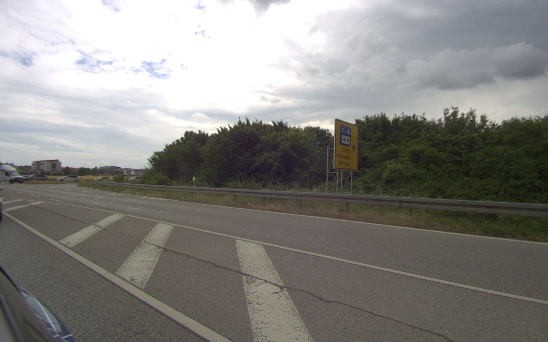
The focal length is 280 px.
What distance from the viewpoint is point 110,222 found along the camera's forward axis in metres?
8.91

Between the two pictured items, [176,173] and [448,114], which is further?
[176,173]

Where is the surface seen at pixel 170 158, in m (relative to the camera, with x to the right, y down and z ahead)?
(-11.24, -1.30, 32.13)

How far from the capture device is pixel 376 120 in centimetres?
2386

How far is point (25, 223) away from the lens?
28.9 feet

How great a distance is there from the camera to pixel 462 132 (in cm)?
1886

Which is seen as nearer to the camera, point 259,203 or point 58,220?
point 58,220

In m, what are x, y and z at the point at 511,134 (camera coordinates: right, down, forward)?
(13.37, -1.93, 15.78)

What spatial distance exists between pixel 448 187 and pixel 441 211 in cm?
883

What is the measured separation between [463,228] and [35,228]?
1154 centimetres

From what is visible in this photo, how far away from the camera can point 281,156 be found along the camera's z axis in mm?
23588

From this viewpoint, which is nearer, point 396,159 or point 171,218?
point 171,218

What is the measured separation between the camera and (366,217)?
29.1 ft

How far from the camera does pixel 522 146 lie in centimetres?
1503

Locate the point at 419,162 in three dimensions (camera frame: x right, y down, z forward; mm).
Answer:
(9451, -449, 17919)

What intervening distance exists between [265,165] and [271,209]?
1165 cm

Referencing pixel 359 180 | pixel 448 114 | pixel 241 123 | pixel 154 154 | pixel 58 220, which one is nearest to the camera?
pixel 58 220

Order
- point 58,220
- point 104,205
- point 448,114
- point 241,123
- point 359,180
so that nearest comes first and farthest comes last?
point 58,220 < point 104,205 < point 359,180 < point 448,114 < point 241,123

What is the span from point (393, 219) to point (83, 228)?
29.0 ft

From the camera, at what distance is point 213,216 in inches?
398

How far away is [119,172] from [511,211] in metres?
37.2

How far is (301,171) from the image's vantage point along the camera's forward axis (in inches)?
898

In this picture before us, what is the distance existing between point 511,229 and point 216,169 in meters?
20.8
